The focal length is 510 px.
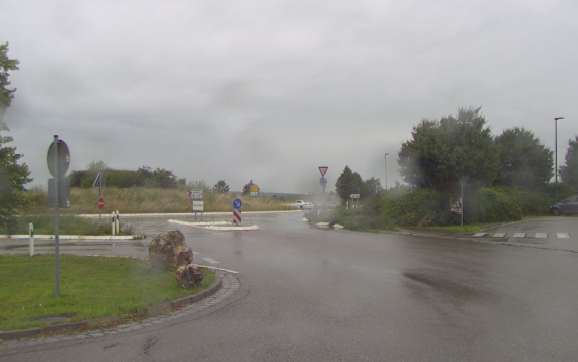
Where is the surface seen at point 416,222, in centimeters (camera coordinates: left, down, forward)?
(-745, 234, 3063)

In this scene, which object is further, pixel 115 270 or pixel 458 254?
pixel 458 254

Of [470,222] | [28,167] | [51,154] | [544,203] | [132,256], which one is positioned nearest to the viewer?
[51,154]

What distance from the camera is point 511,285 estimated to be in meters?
9.29

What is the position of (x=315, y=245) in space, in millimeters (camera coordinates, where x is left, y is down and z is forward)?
(-854, 2047, 16660)

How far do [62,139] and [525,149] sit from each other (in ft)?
149

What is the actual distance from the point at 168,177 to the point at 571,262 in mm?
54476

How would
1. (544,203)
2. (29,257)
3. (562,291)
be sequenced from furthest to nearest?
(544,203), (29,257), (562,291)

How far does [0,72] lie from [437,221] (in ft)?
80.4

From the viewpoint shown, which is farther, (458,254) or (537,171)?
(537,171)

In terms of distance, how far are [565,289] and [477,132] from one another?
20.8 m

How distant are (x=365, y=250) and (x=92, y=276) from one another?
8.11 m

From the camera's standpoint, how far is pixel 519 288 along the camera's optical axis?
29.3 ft

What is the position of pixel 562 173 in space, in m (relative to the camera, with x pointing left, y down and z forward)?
(-26.13, -0.63, 51.38)

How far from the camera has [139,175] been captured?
198ft

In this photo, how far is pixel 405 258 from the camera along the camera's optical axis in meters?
13.3

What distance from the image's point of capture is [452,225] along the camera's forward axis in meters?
27.1

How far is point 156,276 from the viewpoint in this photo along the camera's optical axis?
9.65 metres

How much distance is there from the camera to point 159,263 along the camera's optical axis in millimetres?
11198

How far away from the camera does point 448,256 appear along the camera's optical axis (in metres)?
13.4

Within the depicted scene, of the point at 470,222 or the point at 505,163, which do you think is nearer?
the point at 470,222

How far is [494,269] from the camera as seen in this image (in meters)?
11.0

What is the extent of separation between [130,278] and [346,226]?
21.4 m
